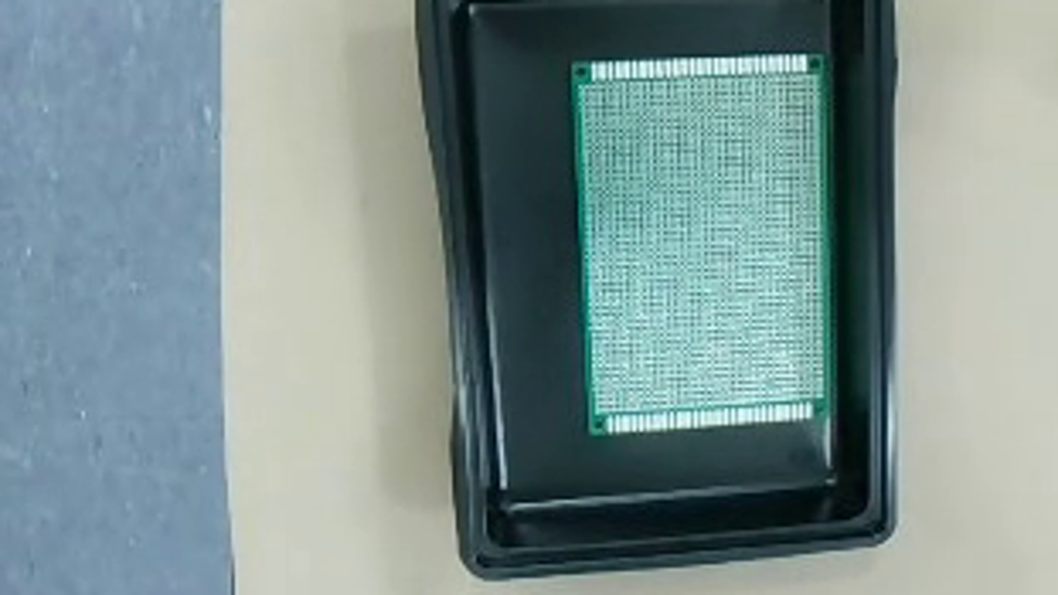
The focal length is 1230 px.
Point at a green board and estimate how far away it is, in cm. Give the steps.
Pixel: (702, 154)
Edges: (699, 60), (714, 427)
Apparent span = √((714 − 699)² + (427 − 60)²) = 367 px
Physical span ≈ 11.9 cm
Distance from the camera = focal length × physical span / apparent span = 1230 × 11.9 / 367 = 39.9 cm
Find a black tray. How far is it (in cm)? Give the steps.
Pixel: (559, 494)
Edges: (451, 267), (892, 236)
Apparent span = √((892 − 451)² + (267 − 236)²) = 442 px
Physical span ≈ 13.1 cm
Distance from the camera = focal length × physical span / apparent span = 1230 × 13.1 / 442 = 36.5 cm
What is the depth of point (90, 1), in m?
1.185
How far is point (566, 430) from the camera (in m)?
0.396
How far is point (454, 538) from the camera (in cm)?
40.3
